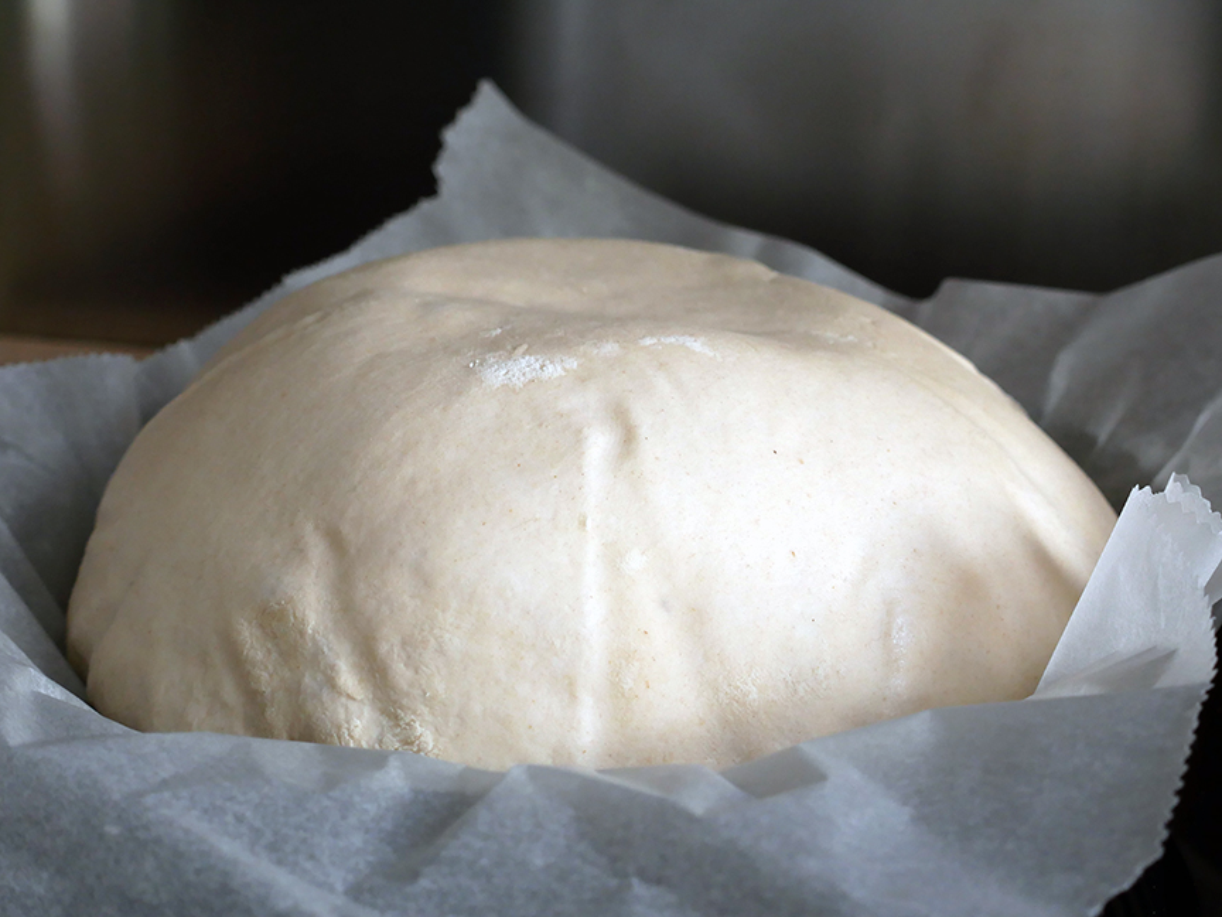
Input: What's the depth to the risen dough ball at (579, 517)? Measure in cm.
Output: around 42.1 cm
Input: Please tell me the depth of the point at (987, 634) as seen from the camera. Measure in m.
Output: around 0.435 m
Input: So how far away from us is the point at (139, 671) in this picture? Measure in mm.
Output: around 446 mm
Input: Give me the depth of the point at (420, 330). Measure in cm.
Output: around 47.5 cm
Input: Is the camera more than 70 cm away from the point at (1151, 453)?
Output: no
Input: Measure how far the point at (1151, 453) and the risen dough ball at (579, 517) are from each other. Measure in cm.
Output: around 20.6 cm
